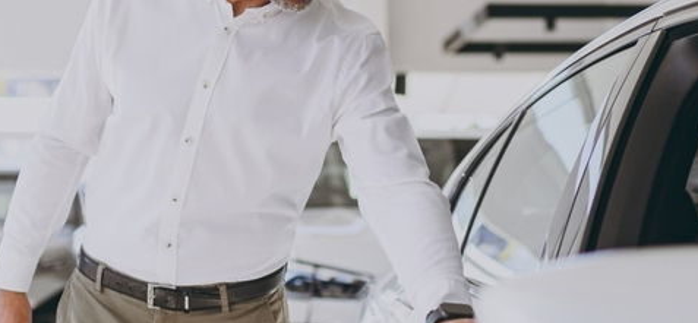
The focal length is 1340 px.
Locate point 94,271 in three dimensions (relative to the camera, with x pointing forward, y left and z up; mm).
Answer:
(2580, 491, -212)

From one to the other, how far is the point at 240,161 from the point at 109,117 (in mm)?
309

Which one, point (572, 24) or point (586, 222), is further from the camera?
point (572, 24)

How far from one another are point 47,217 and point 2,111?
13129 millimetres

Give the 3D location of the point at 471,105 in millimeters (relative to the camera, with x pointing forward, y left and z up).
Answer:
(15975, -1464, 663)

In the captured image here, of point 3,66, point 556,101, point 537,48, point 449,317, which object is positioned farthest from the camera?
point 3,66

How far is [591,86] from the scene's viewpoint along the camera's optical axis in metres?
1.99

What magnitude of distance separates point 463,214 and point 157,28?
0.71m

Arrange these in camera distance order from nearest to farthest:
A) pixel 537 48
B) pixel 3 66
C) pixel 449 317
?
pixel 449 317, pixel 537 48, pixel 3 66

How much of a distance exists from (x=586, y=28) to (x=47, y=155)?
13.5m

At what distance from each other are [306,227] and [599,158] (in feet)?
12.0

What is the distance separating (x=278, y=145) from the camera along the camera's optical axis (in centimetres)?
242

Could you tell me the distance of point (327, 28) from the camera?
245cm

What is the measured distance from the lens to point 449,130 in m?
6.24

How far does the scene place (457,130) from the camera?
20.6ft

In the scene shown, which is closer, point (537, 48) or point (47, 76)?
point (537, 48)

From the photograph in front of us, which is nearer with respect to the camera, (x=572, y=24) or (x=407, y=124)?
(x=407, y=124)

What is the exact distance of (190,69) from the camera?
2.44 metres

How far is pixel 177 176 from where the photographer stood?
95.7 inches

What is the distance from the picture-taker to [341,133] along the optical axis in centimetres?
240

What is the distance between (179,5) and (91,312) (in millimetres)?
613

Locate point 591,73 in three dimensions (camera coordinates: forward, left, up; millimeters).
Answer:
(2001, -362, 131)

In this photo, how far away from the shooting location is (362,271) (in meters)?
4.89
